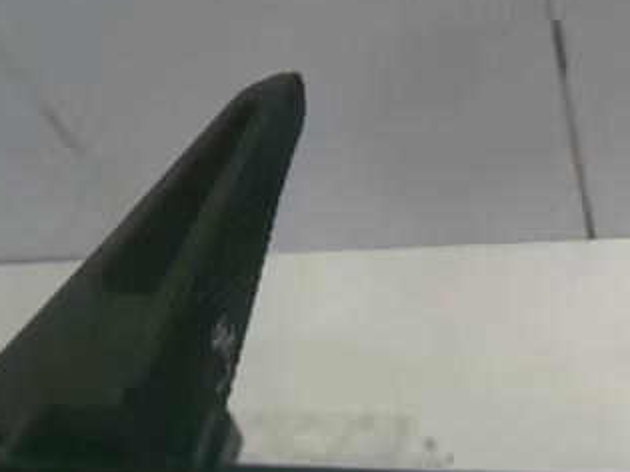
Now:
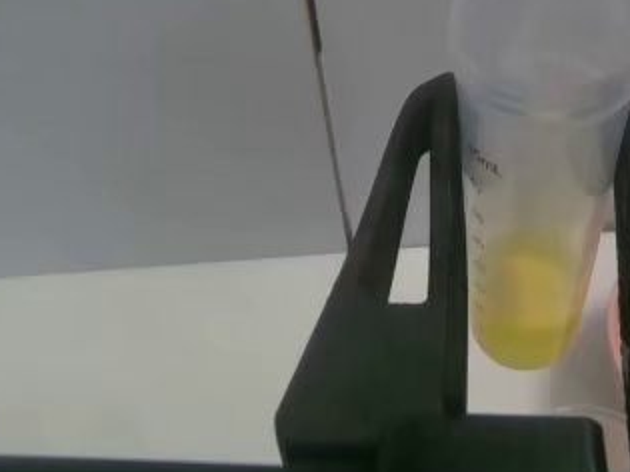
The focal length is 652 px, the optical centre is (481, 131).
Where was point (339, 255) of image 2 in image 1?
[578, 241]
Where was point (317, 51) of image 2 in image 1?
[562, 73]
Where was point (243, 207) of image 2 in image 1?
[501, 198]
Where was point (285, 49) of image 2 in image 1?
[537, 74]
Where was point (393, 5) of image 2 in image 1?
[624, 34]
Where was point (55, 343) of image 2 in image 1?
[368, 298]
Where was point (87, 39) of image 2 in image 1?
[395, 74]
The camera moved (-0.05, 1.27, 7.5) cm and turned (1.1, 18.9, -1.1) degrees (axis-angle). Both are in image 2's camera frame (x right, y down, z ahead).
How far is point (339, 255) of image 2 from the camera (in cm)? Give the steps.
Match in image 1: (578, 241)
Lens distortion: small
With the camera's turn undone = (578, 241) rotated by (-1.1, -18.9, 1.1) degrees = (359, 255)
Shift in x = 359 - 339 = 20 px
Pixels from centre = 359 - 481 = -122 px
Depth = (focal length * move right - pixels from centre * move ahead) / shift = (652 * (-0.05) - (-122) * 7.5) / 20 = (-32.6 - (-915)) / 20 = 882.4 / 20 = 44.1 cm
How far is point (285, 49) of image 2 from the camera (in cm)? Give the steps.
Match in image 1: (537, 74)
Lens distortion: small
With the camera's turn undone = (537, 74) rotated by (-1.1, -18.9, 1.1) degrees = (320, 84)
Shift in x = 320 - 285 = 35 px
Pixels from centre = 320 - 481 = -161 px
Depth = (focal length * move right - pixels from centre * move ahead) / shift = (652 * (-0.05) - (-161) * 7.5) / 35 = (-32.6 - (-1207.5)) / 35 = 1174.9 / 35 = 33.6 cm
